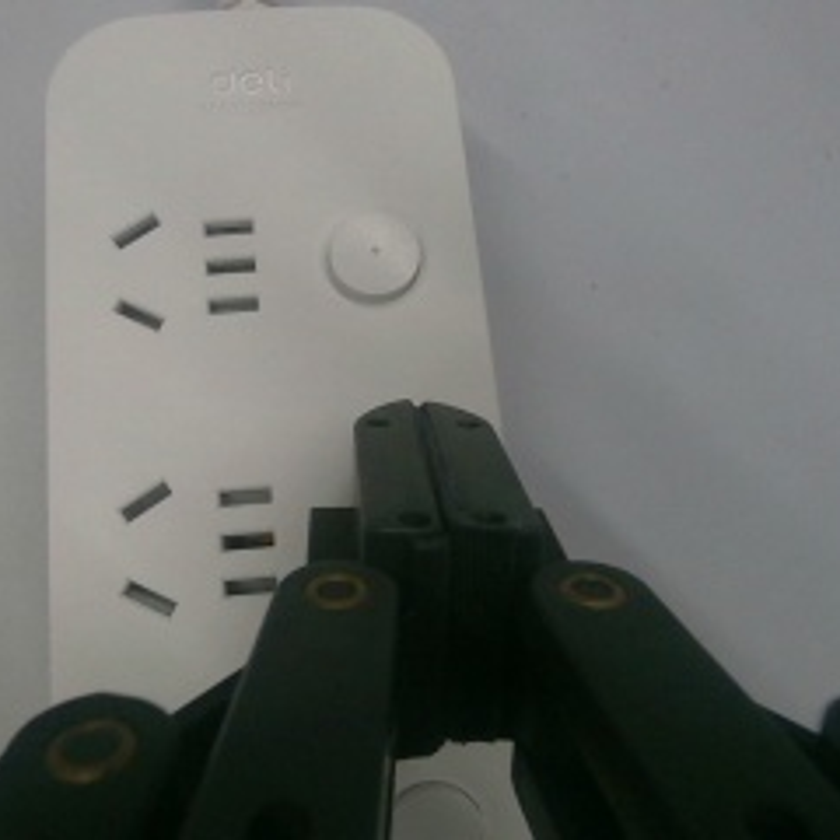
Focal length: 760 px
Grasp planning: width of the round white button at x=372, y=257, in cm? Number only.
1.5

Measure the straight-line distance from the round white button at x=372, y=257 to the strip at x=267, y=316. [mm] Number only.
19

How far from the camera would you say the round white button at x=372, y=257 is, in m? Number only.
0.118

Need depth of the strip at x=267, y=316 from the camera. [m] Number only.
0.116

